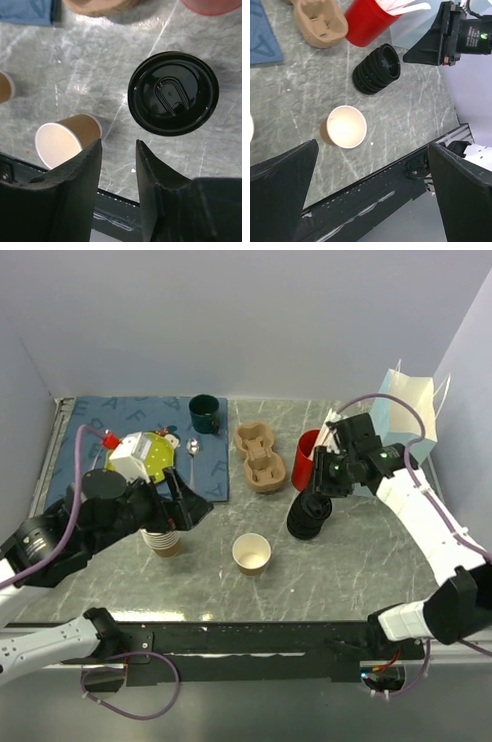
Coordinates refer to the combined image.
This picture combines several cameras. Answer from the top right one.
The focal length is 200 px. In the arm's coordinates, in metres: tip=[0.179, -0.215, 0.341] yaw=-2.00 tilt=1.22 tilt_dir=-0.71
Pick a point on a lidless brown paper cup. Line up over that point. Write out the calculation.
Lidless brown paper cup: at (343, 126)
Spot straight below the gripper: (282, 160)
Gap right in the picture ≈ 0.121 m
Gap up in the picture ≈ 0.084 m
Picture right, in the arm's axes = (cos(yaw), sin(yaw)) = (cos(-2.00), sin(-2.00)) = (-0.416, -0.909)
Picture up, in the arm's axes = (-sin(yaw), cos(yaw)) = (0.909, -0.416)
Move = gap right × picture right + gap up × picture up = 0.121 × (-0.416, -0.909) + 0.084 × (0.909, -0.416) = (0.026, -0.145) m
Goal = tip + move = (0.179, -0.215) + (0.026, -0.145) = (0.205, -0.360) m
Distance to move = √(0.026² + (-0.145)²) = 0.147 m
Lined up before moving (within 0.02 m)? 0.147 ≥ 0.02, so no
